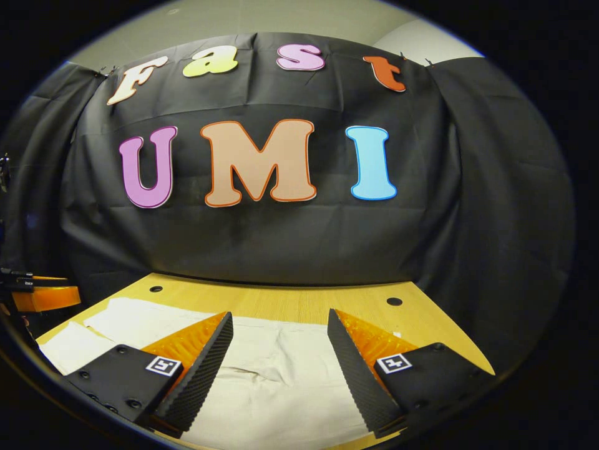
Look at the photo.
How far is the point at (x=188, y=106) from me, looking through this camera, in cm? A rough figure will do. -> About 51 centimetres.
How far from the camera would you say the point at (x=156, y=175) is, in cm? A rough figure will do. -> The camera is 55 centimetres from the point at (x=156, y=175).
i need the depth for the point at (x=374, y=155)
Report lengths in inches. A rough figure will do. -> Estimated at 24 inches.
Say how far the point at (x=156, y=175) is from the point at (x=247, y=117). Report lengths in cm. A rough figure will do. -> Straight line: 38 centimetres.
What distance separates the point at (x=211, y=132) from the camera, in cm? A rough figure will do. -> The point at (x=211, y=132) sits about 54 centimetres away.
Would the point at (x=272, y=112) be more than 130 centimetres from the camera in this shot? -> nope
